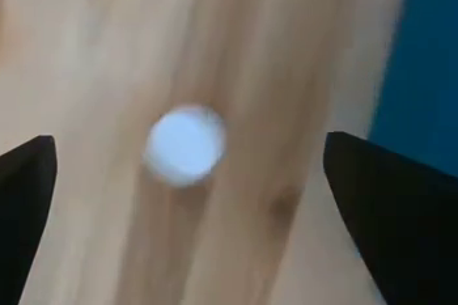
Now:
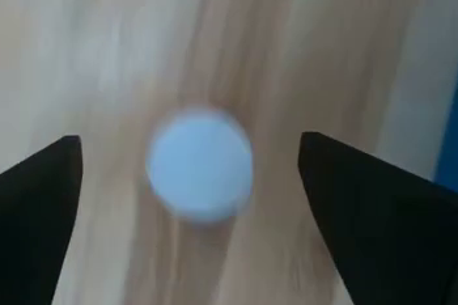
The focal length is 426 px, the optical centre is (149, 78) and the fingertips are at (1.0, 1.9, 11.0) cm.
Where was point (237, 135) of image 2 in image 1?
[216, 125]
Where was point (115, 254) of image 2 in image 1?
[118, 224]
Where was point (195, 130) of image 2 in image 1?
[183, 121]
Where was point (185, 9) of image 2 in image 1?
[177, 29]
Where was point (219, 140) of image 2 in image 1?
[201, 129]
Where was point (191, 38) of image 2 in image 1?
[182, 51]
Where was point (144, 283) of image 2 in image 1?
[140, 245]
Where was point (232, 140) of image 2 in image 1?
[212, 129]
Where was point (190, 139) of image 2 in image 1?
[179, 127]
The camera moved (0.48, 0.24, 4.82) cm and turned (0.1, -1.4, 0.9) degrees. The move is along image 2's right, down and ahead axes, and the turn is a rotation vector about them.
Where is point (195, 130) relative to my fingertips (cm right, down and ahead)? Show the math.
Same point in image 1: (183, 121)
Lens distortion: small
Without the rotation = (183, 121) rotated by (-0.1, 1.4, -0.9) degrees = (194, 121)
Disparity in y = 121 - 130 = -9 px, too small to triangulate
Depth ≈ 9.8 cm
Right of the camera = (x - centre x) · depth / focal length = (195 - 149) · 9.8 / 426 = 1.1 cm
Down from the camera = (y - centre y) · depth / focal length = (130 - 78) · 9.8 / 426 = 1.2 cm
From the fingertips = (right, down, depth) - fingertips = (1.1, 1.2, 9.8) - (1.0, 1.9, 11.0) = (0.1, -0.7, -1.2) cm
Between the fingers? maybe
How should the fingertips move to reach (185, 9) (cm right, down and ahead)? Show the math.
Same point in image 1: (177, 29)
Lens distortion: small
Without the rotation = (177, 29) rotated by (-0.1, 1.4, -0.9) degrees = (187, 29)
Disparity in y = 29 - 9 = 20 px
Pixels from centre = 29 - 78 = -49 px
Depth = (focal length · move down - pixels from centre · move ahead) / disparity = (426 · 0.24 - (-49) · 4.82) / 20 = (102.24 - (-236.18)) / 20 = 338.42 / 20 = 16.9 cm
Right of the camera = (x - centre x) · depth / focal length = (185 - 149) · 16.9 / 426 = 1.4 cm
Down from the camera = (y - centre y) · depth / focal length = (9 - 78) · 16.9 / 426 = -2.7 cm
From the fingertips = (right, down, depth) - fingertips = (1.4, -2.7, 16.9) - (1.0, 1.9, 11.0) = (0.4, -4.6, 5.9) cm
Between the fingers? no
